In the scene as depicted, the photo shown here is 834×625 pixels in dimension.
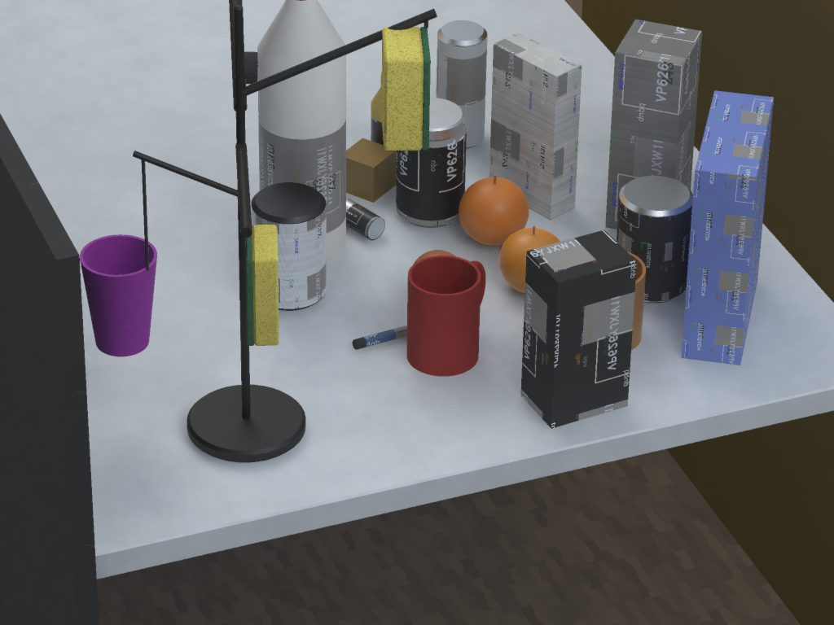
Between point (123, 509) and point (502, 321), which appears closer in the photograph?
point (123, 509)

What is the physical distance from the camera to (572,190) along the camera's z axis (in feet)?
11.041

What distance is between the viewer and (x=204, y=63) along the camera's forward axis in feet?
11.886

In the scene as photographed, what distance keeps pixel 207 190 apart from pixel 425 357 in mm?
403

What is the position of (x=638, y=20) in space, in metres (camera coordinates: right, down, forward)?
(0.226, -0.298, 3.288)

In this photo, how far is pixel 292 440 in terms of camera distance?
118.72 inches

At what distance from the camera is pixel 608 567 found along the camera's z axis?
418.0cm

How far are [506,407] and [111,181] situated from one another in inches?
22.54

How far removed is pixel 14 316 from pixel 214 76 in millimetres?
757

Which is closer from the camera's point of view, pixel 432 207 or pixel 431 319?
pixel 431 319

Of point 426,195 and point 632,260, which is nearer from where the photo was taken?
point 632,260

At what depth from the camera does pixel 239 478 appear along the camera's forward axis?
9.793ft

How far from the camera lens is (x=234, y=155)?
3.459 m

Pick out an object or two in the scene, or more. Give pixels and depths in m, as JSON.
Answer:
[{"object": "cup", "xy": [120, 292], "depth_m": 2.940}, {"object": "box", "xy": [652, 107], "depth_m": 3.254}]

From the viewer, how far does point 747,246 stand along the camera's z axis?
3.069m

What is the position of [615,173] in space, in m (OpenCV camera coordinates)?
(0.204, -0.143, 3.311)

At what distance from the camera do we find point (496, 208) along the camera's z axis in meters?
3.277

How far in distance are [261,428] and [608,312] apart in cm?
34.4
